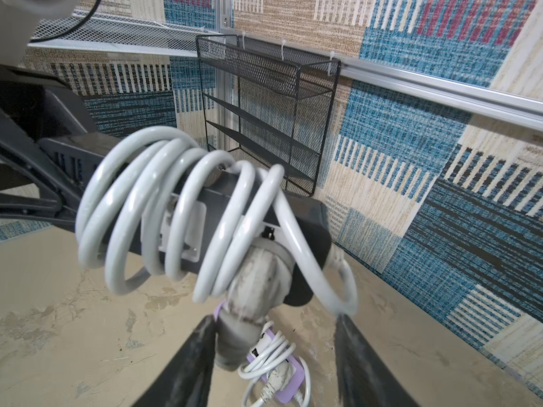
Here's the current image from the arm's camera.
lens-to-point (442, 230) distance: 17.1 inches
point (123, 371) camera distance: 13.8 inches
point (370, 267) or point (514, 195) in front: point (514, 195)
line length point (442, 230) to point (370, 267): 7.5 inches
Euclidean distance point (8, 335) to point (123, 371): 7.7 inches
point (514, 195) / point (505, 204) distance: 0.6 inches
